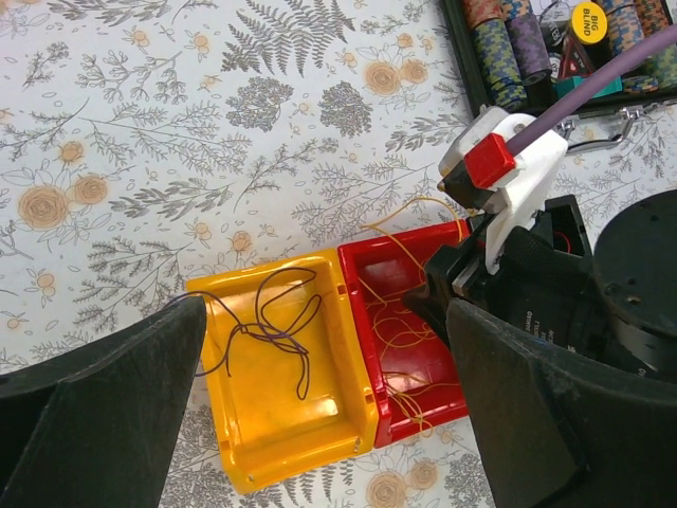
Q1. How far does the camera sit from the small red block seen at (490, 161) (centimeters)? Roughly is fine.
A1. 19 centimeters.

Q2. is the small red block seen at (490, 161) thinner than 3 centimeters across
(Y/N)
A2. Y.

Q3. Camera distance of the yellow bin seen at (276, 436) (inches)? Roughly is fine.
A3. 15 inches.

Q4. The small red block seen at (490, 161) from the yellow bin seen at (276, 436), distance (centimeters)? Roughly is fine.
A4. 31 centimeters.

